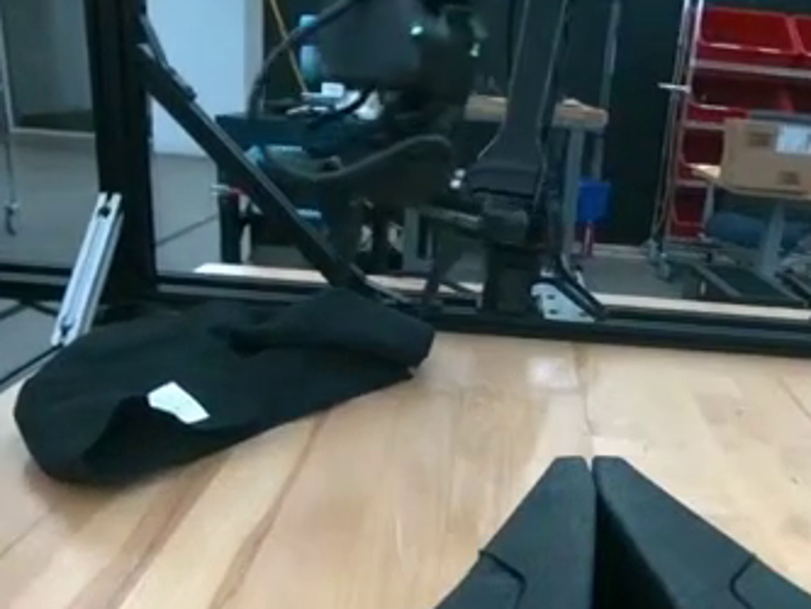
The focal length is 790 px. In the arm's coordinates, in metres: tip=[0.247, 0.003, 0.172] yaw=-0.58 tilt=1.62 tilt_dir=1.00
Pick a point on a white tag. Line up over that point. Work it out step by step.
White tag: pixel (171, 400)
Spot straight below the gripper: below the image
Error right in the image ≈ -0.225 m
Error up in the image ≈ 0.361 m
Image right, in the arm's axes = (cos(yaw), sin(yaw)) = (cos(-0.58), sin(-0.58)) = (0.836, -0.548)
Image up, in the arm's axes = (-sin(yaw), cos(yaw)) = (0.548, 0.836)
Move = error right * image right + error up * image up = -0.225 * (0.836, -0.548) + 0.361 * (0.548, 0.836) = (0.010, 0.425) m
New position = tip + move = (0.247, 0.003) + (0.010, 0.425) = (0.257, 0.428) m
Distance to move = sqrt(0.010^2 + 0.425^2) = 0.425 m
Lined up before moving (within 0.02 m)? 0.425 >= 0.02, so no
